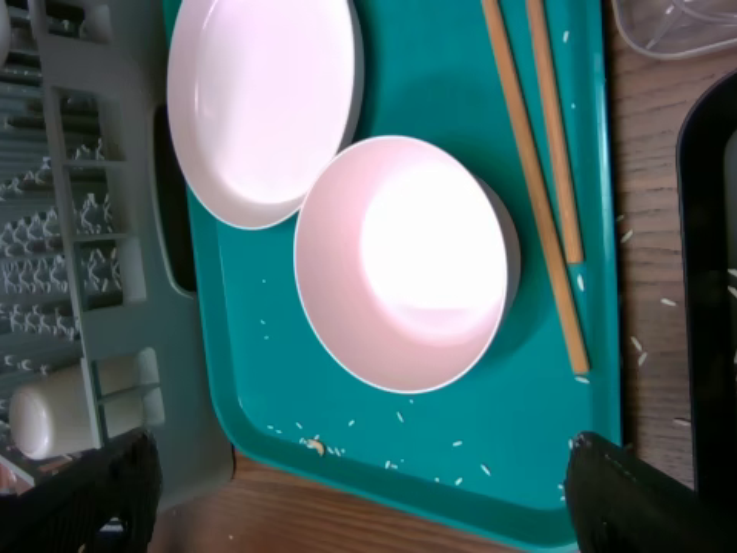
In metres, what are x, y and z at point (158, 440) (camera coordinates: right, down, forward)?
(-0.156, 0.122, 0.368)

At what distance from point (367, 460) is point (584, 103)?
0.238 metres

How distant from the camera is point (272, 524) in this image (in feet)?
1.298

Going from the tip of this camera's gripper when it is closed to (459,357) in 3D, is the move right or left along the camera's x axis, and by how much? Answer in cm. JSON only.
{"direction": "right", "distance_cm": 4.5}

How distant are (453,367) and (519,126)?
114 mm

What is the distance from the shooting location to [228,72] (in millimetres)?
350

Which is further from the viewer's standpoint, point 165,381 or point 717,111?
point 165,381

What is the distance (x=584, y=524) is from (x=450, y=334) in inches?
6.74

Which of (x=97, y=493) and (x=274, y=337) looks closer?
(x=97, y=493)

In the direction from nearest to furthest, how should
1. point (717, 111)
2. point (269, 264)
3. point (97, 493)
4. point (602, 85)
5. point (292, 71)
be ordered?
point (97, 493), point (717, 111), point (602, 85), point (292, 71), point (269, 264)

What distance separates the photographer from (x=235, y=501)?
425 millimetres

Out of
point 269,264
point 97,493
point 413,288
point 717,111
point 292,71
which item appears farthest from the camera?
point 269,264

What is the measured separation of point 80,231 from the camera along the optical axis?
1.116 ft

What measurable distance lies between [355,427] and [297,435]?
5.8cm

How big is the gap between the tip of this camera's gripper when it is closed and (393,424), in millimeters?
214

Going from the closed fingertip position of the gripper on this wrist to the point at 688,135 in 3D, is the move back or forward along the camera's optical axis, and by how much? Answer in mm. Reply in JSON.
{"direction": "forward", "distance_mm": 68}

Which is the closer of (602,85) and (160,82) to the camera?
(602,85)

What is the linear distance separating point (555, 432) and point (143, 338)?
11.26 inches

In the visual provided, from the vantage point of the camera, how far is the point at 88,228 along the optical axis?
1.130 ft

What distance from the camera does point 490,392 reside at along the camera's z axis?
10.17 inches

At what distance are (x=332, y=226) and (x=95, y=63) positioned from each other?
0.223 metres

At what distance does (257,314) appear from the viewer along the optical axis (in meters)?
0.369

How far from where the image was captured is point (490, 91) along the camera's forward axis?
238mm

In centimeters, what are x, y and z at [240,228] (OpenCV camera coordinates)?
(-8.7, -3.3, 33.5)

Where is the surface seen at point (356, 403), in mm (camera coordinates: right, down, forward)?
(-7, 81, 318)

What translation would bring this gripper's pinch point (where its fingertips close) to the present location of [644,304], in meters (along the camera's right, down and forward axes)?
(0.118, -0.022, 0.116)

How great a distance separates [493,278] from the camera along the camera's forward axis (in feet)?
0.805
